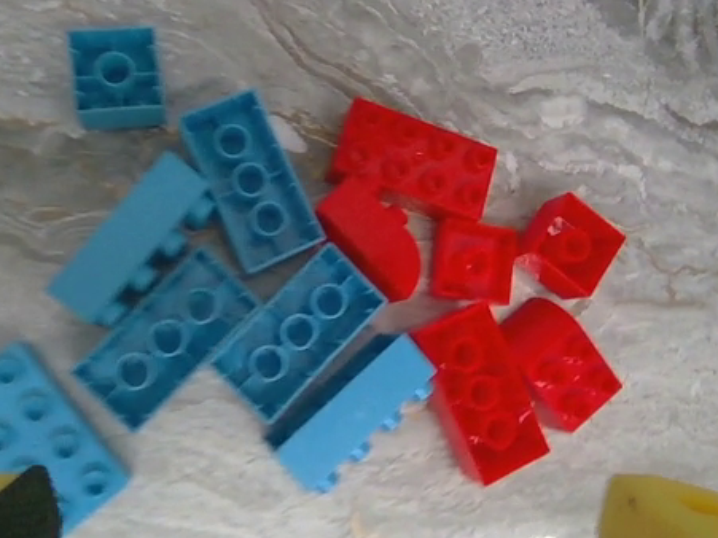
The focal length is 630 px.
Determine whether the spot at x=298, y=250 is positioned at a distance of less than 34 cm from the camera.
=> Yes.
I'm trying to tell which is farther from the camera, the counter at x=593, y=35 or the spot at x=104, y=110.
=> The counter at x=593, y=35.
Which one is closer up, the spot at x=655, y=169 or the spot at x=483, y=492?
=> The spot at x=483, y=492.
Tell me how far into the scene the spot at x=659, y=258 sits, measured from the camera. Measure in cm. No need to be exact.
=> About 30 cm.
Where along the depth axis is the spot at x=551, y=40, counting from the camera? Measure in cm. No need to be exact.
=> About 30 cm.
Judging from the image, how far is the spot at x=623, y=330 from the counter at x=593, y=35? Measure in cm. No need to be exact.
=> About 14 cm.
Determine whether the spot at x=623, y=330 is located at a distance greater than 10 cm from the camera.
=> Yes.
